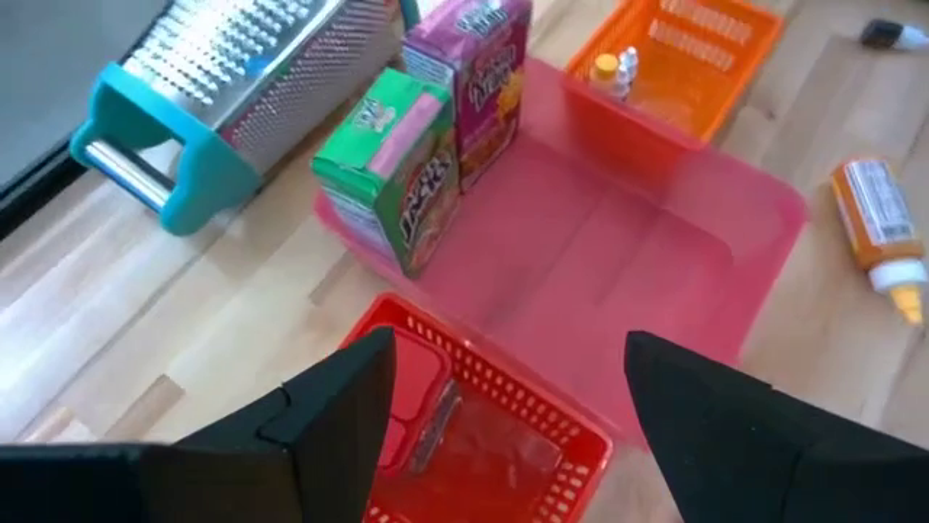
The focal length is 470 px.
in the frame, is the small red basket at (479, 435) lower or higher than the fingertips lower
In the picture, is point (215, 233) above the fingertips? yes
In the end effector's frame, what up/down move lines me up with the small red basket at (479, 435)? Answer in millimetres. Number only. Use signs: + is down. 143
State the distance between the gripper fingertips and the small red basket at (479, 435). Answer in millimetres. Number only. 202
